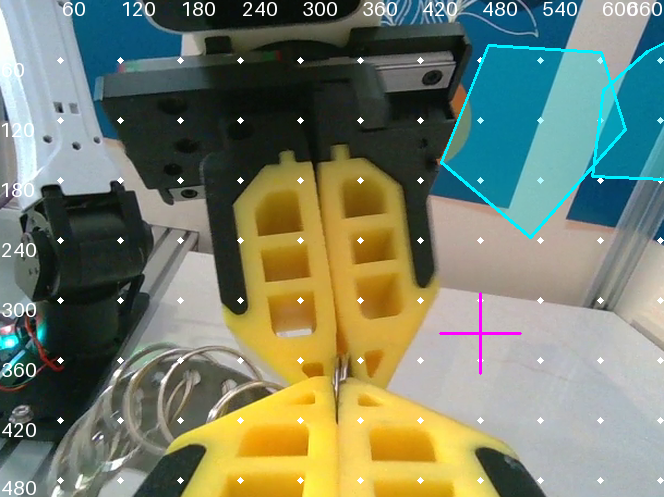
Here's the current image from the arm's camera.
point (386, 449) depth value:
7 centimeters.
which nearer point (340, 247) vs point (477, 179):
Point (340, 247).
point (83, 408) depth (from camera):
32 centimeters.
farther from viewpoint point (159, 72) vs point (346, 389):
Point (159, 72).
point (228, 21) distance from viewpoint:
9 centimeters.
